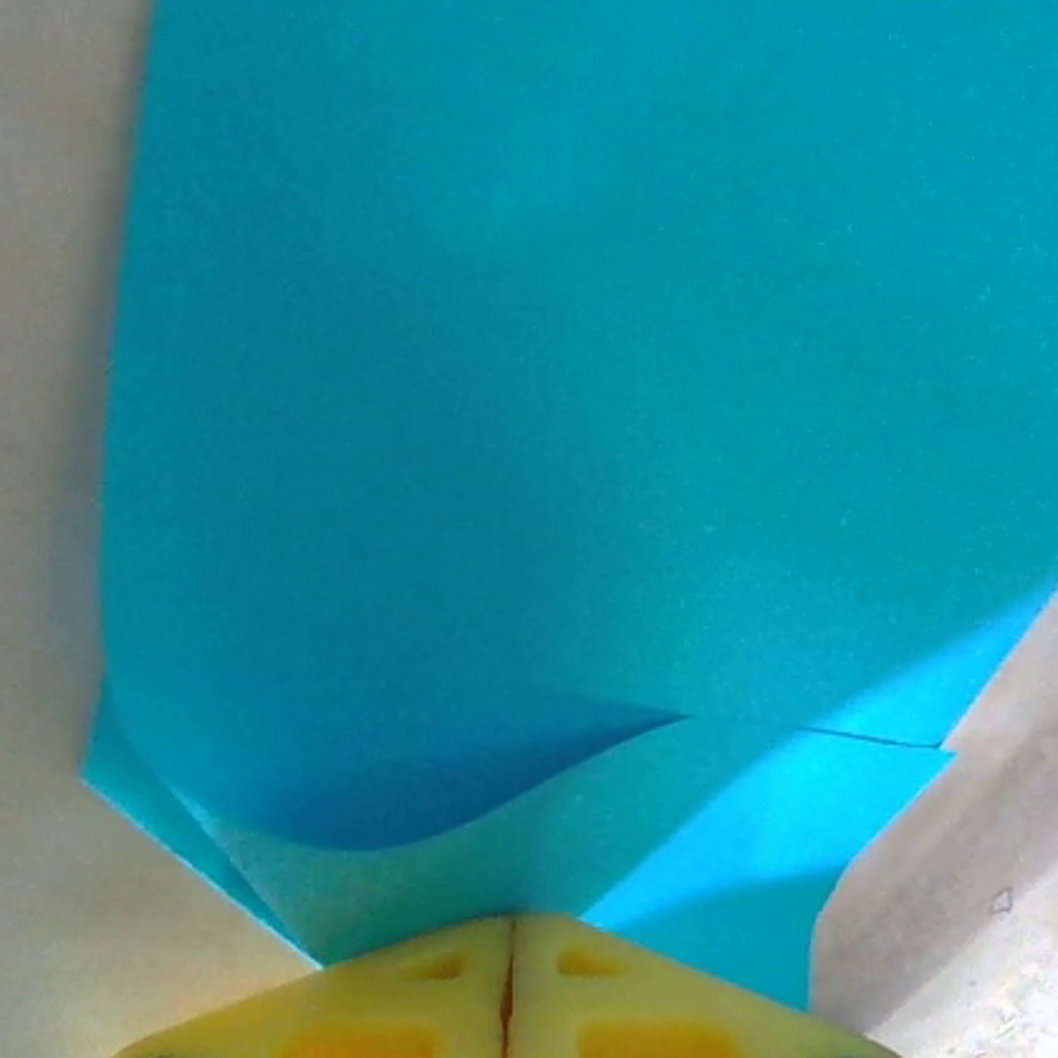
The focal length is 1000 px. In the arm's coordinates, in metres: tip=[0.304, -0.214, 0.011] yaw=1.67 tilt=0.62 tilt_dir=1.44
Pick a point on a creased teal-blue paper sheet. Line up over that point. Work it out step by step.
Creased teal-blue paper sheet: at (640, 374)
Going straight down, the gripper lands at: (497, 950)
Error right in the image ~ 0.012 m
Error up in the image ~ 0.054 m
Image right, in the arm's axes = (cos(yaw), sin(yaw)) = (cos(1.67), sin(1.67)) = (-0.099, 0.995)
Image up, in the arm's axes = (-sin(yaw), cos(yaw)) = (-0.995, -0.099)
Move = error right * image right + error up * image up = 0.012 * (-0.099, 0.995) + 0.054 * (-0.995, -0.099) = (-0.055, 0.007) m
New position = tip + move = (0.304, -0.214) + (-0.055, 0.007) = (0.249, -0.207) m
Length of the move = sqrt((-0.055)**2 + 0.007**2) = 0.055 m
Lined up before moving (within 0.02 m)? 0.055 >= 0.02, so no
